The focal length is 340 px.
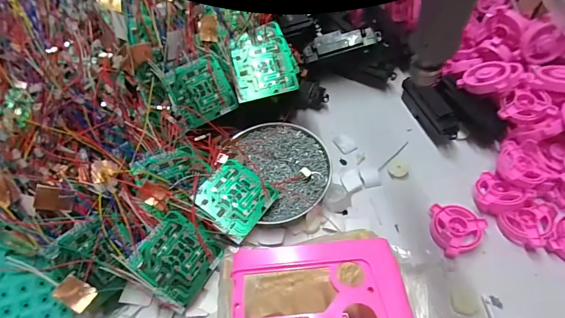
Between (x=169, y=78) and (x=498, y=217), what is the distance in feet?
1.31

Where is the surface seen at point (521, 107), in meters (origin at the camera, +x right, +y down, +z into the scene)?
(0.270, -0.058, 0.389)

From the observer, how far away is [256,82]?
1.355 feet

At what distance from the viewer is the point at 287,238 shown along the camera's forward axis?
37.4 cm

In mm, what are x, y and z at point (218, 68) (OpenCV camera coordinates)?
(-77, -110, 417)

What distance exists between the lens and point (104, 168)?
13.34 inches

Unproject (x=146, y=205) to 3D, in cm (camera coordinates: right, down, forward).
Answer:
(-13.8, 4.7, 35.0)

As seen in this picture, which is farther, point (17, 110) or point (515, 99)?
point (515, 99)

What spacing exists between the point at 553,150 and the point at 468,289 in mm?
187

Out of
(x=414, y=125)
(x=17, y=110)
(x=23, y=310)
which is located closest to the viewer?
(x=23, y=310)

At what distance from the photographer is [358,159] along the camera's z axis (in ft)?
1.40

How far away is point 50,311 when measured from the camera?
32.3 centimetres

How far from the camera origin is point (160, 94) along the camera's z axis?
412mm

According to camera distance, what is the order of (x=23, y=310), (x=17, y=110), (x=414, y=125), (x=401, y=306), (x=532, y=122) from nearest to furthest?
1. (x=401, y=306)
2. (x=23, y=310)
3. (x=17, y=110)
4. (x=532, y=122)
5. (x=414, y=125)

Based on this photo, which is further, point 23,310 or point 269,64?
point 269,64

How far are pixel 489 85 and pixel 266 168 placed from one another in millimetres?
272

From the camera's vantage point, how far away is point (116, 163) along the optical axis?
347 mm

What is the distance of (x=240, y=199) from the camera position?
374 mm

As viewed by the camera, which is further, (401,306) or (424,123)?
(424,123)

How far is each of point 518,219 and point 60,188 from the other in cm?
45.2

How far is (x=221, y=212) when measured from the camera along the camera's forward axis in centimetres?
36.3

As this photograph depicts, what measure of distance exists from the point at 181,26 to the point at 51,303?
31.9 cm

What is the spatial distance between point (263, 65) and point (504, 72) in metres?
0.28
